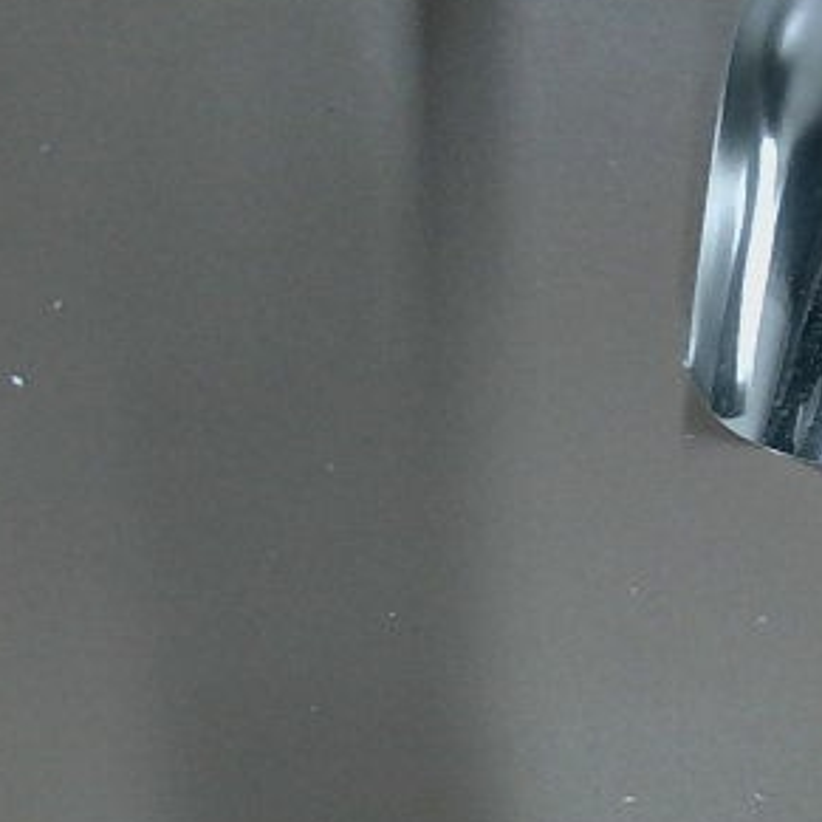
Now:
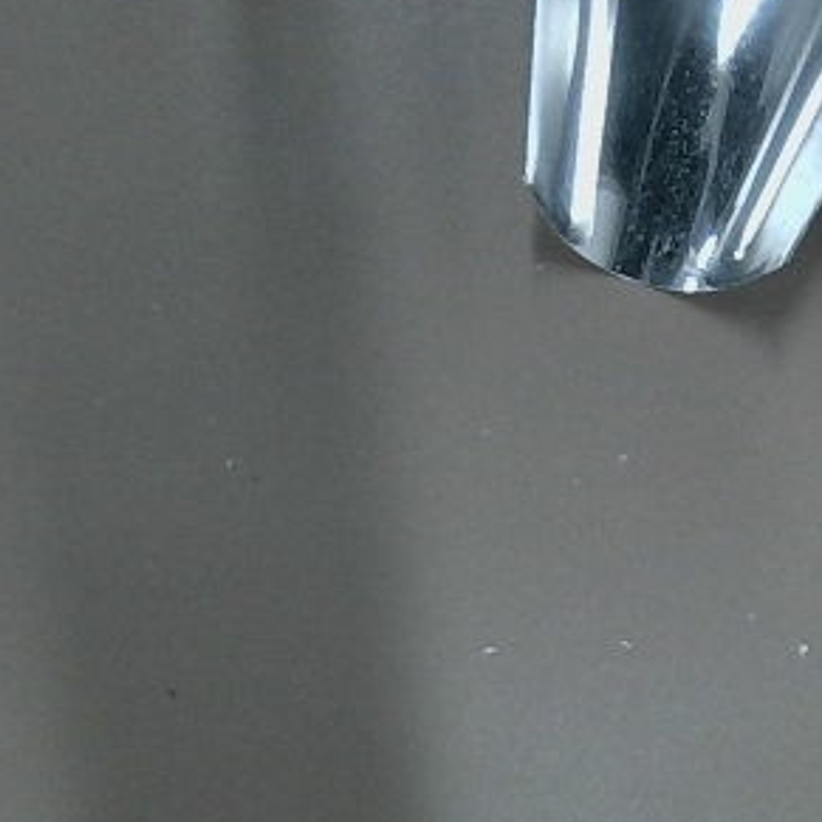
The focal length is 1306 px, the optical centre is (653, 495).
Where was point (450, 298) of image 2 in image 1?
[604, 464]
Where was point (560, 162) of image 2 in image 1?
[720, 338]
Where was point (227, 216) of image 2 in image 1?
[399, 383]
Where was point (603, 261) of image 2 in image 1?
[752, 434]
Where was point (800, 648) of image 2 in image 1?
out of view
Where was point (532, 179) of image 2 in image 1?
[692, 354]
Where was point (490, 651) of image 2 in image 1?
[630, 798]
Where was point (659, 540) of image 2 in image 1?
[794, 698]
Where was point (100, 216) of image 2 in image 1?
[281, 381]
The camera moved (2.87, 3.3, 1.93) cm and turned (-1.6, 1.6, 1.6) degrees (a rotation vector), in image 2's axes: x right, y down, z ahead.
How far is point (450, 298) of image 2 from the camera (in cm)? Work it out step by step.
Match in image 1: (604, 464)
Lens distortion: small
Without the rotation = (604, 464) rotated by (1.6, -1.6, -1.6) degrees = (566, 429)
Disparity in y = 429 - 298 = 131 px
Pixels from centre = 429 - 495 = -66 px
Depth = (focal length · move down - pixels from centre · move ahead) / disparity = (1306 · 3.3 - (-66) · 1.93) / 131 = (4309.8 - (-127.38)) / 131 = 4437.18 / 131 = 33.9 cm
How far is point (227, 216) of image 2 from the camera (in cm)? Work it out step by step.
Match in image 1: (399, 383)
Lens distortion: small
Without the rotation = (399, 383) rotated by (1.6, -1.6, -1.6) degrees = (357, 353)
Disparity in y = 353 - 216 = 137 px
Pixels from centre = 353 - 495 = -142 px
Depth = (focal length · move down - pixels from centre · move ahead) / disparity = (1306 · 3.3 - (-142) · 1.93) / 137 = (4309.8 - (-274.06)) / 137 = 4583.86 / 137 = 33.5 cm
